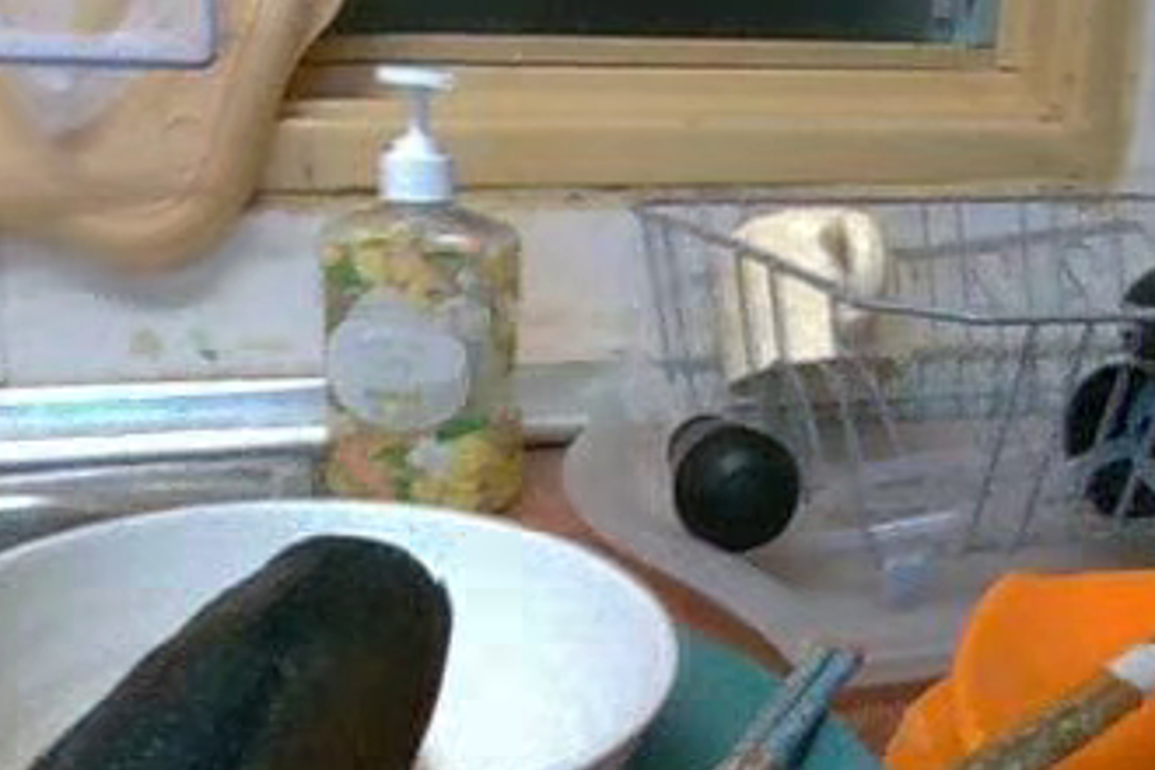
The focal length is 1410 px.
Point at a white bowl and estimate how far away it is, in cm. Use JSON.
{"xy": [12, 649], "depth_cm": 32.3}
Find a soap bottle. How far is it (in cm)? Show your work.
Location: (421, 274)
Edge pixels: (324, 290), (516, 287)
Apparent size = sqrt((516 - 324)**2 + (290 - 287)**2) = 192 px
Real size ~ 7.9 cm
Depth = focal length * real size / apparent size = 1410 * 7.9 / 192 = 58.0 cm
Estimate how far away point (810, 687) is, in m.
0.377
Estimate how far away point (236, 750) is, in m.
0.072
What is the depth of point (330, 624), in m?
0.086
